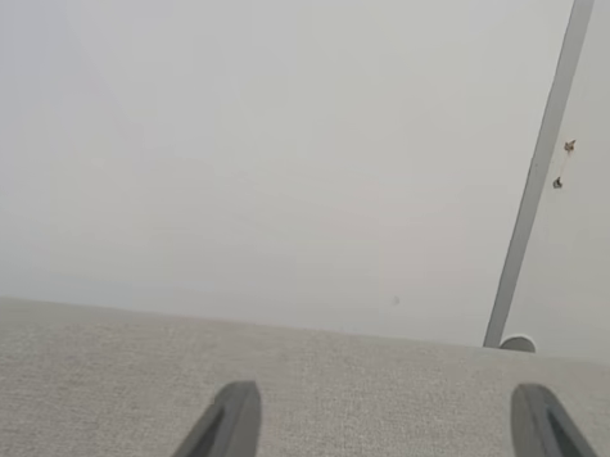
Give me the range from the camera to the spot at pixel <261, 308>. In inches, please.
25.1 inches

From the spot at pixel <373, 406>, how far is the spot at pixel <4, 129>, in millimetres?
404 millimetres

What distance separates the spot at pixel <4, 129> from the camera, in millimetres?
573 millimetres

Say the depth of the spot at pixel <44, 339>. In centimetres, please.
39.6 centimetres

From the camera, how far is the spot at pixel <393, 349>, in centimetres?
43.8 centimetres

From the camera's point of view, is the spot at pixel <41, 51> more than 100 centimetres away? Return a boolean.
False

